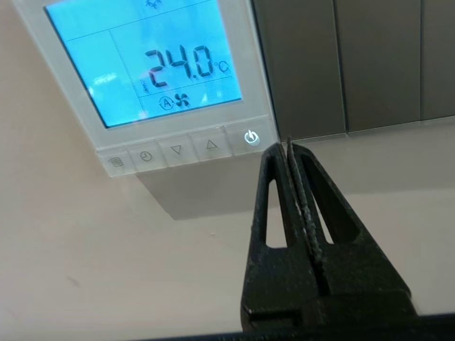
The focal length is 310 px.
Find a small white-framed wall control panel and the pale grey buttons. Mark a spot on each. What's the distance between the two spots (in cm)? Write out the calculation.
Small white-framed wall control panel: at (253, 71), depth ≈ 11.6 cm
Pale grey buttons: at (211, 146), depth ≈ 13.2 cm
Gap in the image plane ≈ 3.2 cm
Depth gap = 13.2 − 11.6 = 1.6 cm
Straight-line distance = √(gap in the image plane² + depth gap²) = √(3.2² + 1.6²) = 3.6 cm
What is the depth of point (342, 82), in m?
0.12
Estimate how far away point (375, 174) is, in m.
0.15
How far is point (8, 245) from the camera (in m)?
0.21
